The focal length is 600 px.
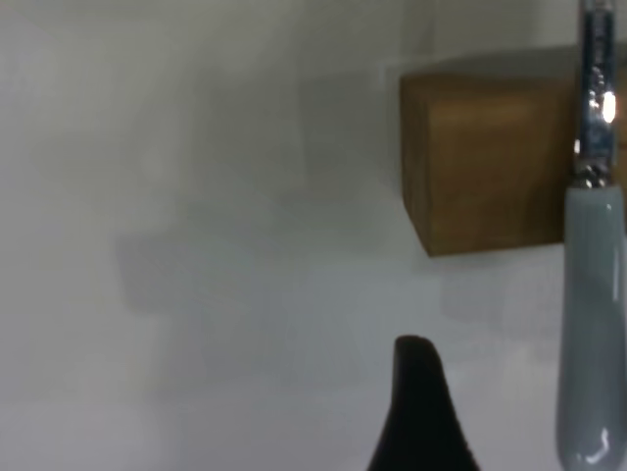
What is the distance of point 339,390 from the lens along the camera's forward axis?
17.1 centimetres

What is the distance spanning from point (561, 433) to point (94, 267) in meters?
0.11

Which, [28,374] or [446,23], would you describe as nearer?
[446,23]

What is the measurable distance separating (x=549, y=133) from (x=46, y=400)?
0.478 ft

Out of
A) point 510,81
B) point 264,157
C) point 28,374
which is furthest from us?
point 28,374

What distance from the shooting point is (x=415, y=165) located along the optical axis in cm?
12.4

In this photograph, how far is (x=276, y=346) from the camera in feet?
0.54

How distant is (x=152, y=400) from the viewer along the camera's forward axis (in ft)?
0.56

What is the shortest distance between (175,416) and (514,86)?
125 mm

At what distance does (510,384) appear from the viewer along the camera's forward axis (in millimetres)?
172

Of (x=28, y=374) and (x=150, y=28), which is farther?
(x=28, y=374)

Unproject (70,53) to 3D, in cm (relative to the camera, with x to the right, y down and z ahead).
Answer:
(-5.4, -4.1, 13.1)

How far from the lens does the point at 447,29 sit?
13.2 cm

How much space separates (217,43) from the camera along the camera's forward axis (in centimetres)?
13.1

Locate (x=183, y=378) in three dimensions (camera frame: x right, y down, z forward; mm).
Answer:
(-38, 38, 167)

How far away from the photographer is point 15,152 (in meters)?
0.14

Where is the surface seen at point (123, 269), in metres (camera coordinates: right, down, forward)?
(-0.050, 0.007, 0.152)

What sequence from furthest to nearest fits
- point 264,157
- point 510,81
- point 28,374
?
1. point 28,374
2. point 264,157
3. point 510,81

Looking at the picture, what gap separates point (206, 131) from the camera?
0.14m

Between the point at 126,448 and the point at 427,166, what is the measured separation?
124mm

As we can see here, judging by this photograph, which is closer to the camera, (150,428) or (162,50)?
(162,50)

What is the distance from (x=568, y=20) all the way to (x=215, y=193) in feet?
0.29
